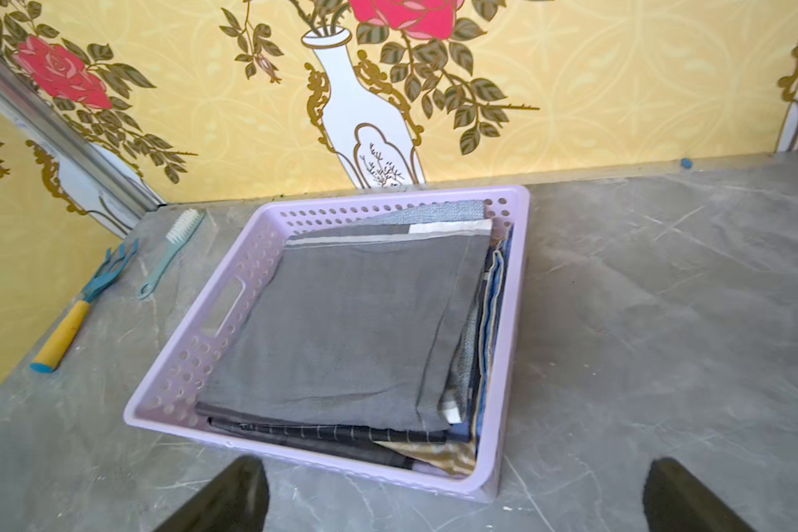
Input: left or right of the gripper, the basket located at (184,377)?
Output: Left, no doubt.
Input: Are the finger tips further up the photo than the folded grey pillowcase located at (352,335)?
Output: No.
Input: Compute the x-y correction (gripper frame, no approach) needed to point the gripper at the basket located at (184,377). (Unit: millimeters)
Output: The in-plane displacement from the gripper axis to the basket located at (184,377) amounts to 265 millimeters left and 202 millimeters down.
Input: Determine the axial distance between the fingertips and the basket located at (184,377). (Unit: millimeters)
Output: Approx. 242 millimeters.
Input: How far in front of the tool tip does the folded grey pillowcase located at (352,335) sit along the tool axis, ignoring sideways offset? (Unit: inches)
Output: 9.3 inches from the fingertips.
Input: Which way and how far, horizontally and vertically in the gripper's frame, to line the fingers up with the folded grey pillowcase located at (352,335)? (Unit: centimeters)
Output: Move the gripper 9.0 centimeters left and 14.7 centimeters down.
